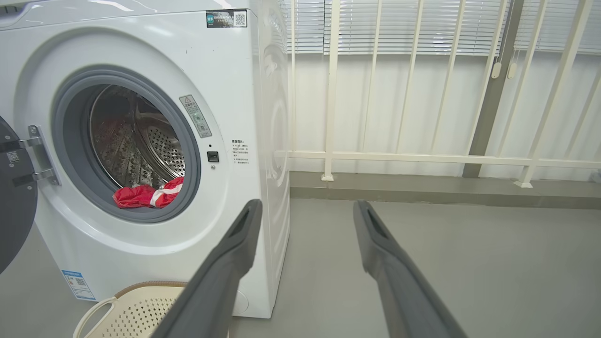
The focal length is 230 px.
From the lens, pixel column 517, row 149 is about 130.0 cm away.
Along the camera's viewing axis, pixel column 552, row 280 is 76.1 cm out.
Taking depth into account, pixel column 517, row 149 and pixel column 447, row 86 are 60.0 cm apart.
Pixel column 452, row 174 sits 152.4 cm from the camera.
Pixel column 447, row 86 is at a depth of 118.3 cm.
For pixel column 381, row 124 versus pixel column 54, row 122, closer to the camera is pixel column 54, row 122.
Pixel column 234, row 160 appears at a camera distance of 45.1 cm.
